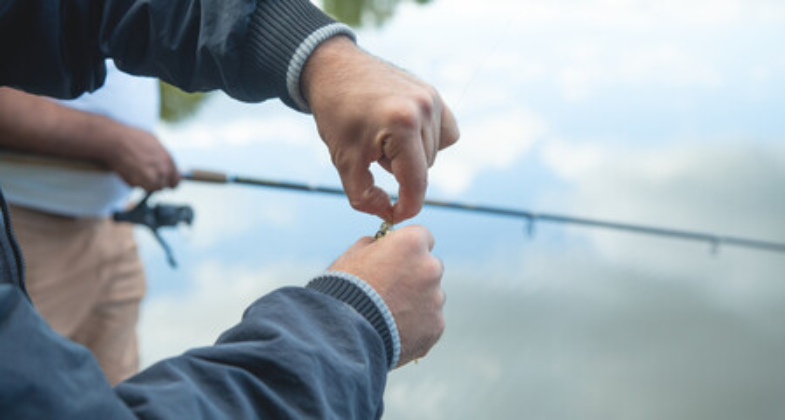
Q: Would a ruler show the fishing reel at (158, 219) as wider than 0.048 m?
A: yes
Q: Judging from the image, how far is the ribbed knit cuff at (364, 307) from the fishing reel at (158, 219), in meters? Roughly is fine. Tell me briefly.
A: About 1.0 m, straight-line.
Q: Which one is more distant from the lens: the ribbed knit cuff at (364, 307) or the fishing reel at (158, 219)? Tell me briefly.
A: Probably the fishing reel.
